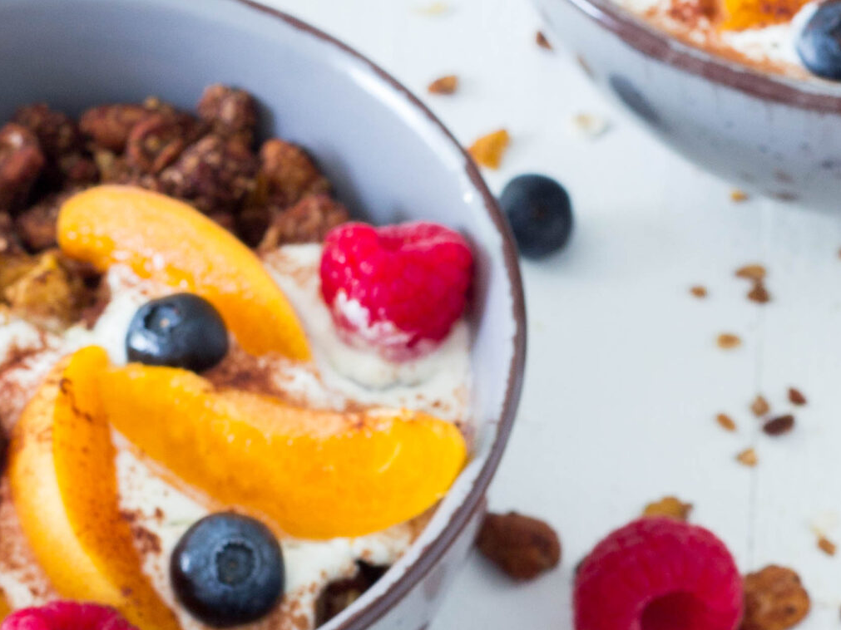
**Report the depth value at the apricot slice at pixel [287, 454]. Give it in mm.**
around 426 mm

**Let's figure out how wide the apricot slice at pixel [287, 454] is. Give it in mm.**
around 16 mm

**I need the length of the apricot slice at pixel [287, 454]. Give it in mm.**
around 47 mm

